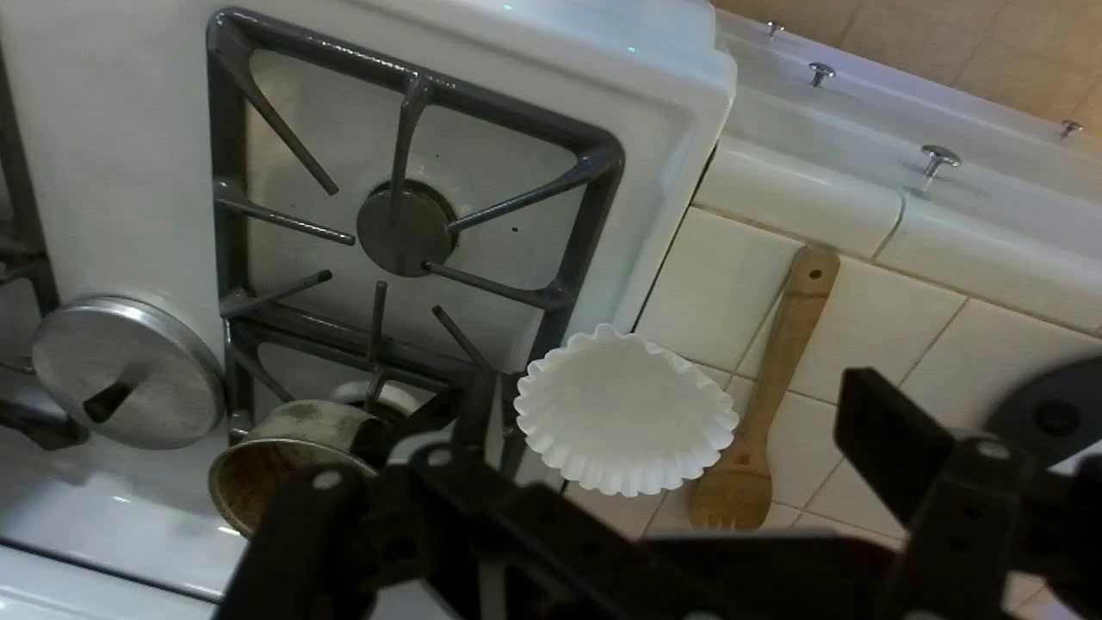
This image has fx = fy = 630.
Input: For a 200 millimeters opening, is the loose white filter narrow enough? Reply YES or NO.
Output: YES
